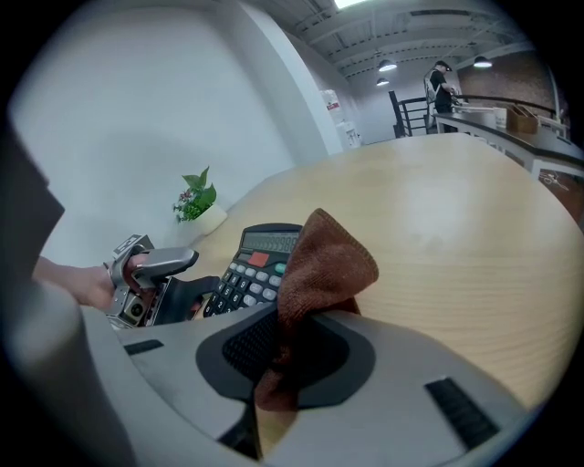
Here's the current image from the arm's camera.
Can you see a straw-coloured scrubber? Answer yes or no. no
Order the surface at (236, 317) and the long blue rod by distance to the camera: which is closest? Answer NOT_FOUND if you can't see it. NOT_FOUND
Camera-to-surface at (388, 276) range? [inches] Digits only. 4.1
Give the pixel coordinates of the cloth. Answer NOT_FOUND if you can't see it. (318, 265)
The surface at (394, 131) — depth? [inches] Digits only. 127.6
